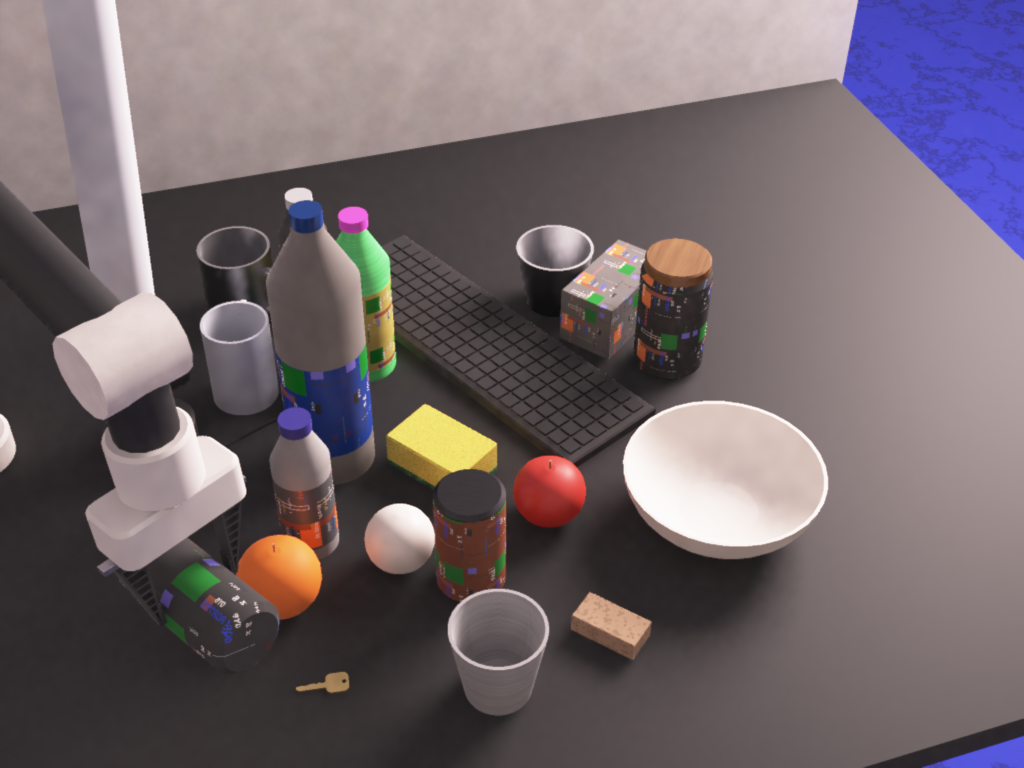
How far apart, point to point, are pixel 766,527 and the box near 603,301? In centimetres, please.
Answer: 32
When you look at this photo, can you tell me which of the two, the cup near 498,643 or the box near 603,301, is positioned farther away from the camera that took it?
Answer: box
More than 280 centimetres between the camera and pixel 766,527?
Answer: No
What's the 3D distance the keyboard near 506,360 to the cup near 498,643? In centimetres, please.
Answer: 40
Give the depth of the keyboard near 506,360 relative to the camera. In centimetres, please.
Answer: 150
